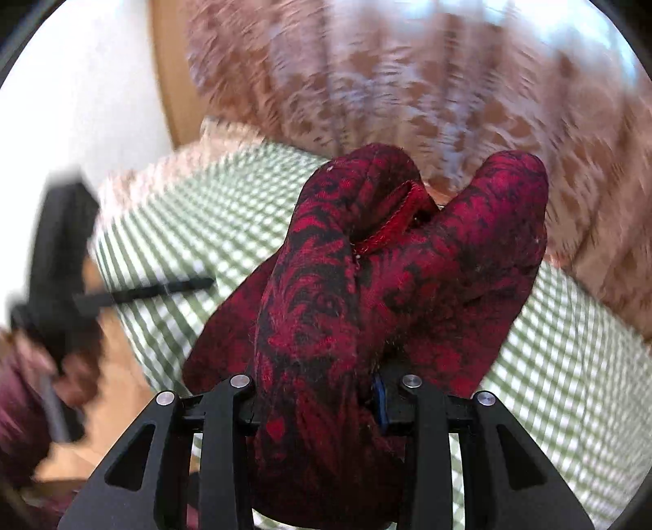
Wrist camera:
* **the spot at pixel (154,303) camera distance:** 29.9 centimeters
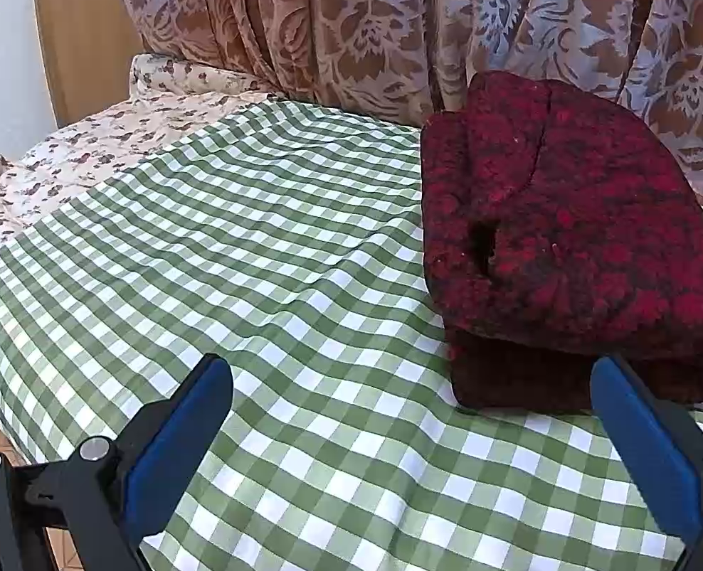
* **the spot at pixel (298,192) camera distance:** 45.5 centimeters
